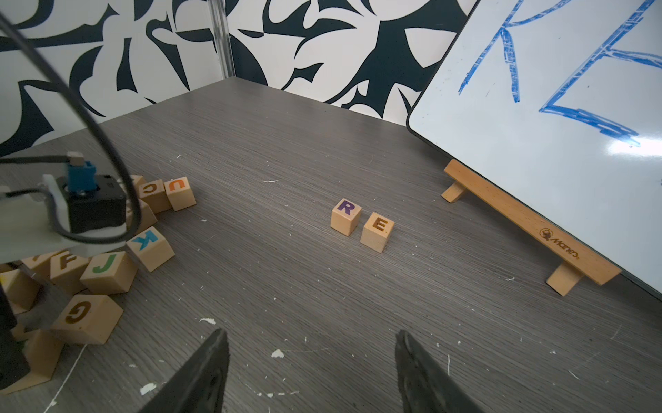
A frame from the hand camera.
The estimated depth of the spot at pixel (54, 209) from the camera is 14 cm.
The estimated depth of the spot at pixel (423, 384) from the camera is 7 cm.
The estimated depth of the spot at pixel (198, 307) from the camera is 23 cm.
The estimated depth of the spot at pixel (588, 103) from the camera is 24 cm.
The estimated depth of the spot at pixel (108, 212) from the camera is 16 cm.
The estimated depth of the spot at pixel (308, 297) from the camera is 24 cm.
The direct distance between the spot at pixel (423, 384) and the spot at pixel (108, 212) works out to 20 cm.
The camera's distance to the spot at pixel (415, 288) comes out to 25 cm.
